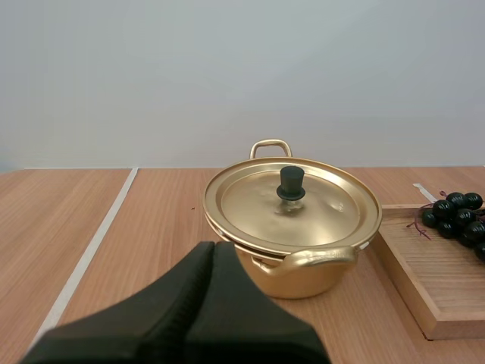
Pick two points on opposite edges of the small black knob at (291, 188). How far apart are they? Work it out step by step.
Physical size ~ 3.2 cm
Endpoints: (291, 166), (291, 200)
Apparent size = 200 - 166 = 34 px
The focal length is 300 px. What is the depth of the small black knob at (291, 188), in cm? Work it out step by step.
Depth = focal length * physical size / apparent size = 300 * 3.2 / 34 = 28.2 cm
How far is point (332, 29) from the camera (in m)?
0.395
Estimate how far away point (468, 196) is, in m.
0.341
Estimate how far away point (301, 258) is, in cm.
19.5
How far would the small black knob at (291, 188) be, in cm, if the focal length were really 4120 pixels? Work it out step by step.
Depth = focal length * physical size / apparent size = 4120 * 3.2 / 34 = 387.8 cm
